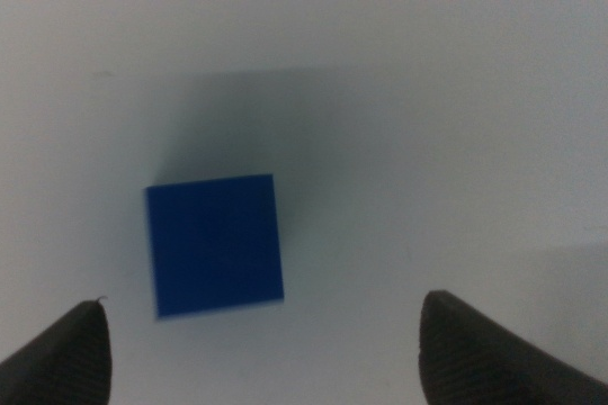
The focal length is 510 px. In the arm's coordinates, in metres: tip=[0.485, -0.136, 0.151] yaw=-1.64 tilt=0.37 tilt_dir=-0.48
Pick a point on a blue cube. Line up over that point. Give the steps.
Blue cube: at (211, 217)
Going straight down, the gripper lands at: (228, 266)
Gap right in the image ≈ -0.006 m
Gap up in the image ≈ 0.020 m
Image right, in the arm's axes = (cos(yaw), sin(yaw)) = (cos(-1.64), sin(-1.64)) = (-0.069, -0.998)
Image up, in the arm's axes = (-sin(yaw), cos(yaw)) = (0.998, -0.069)
Move = gap right × image right + gap up × image up = -0.006 × (-0.069, -0.998) + 0.020 × (0.998, -0.069) = (0.020, 0.005) m
New position = tip + move = (0.485, -0.136) + (0.020, 0.005) = (0.505, -0.131) m
Length of the move = √(0.020² + 0.005²) = 0.021 m
Already lined up (within 0.02 m)? 0.021 ≥ 0.02, so no
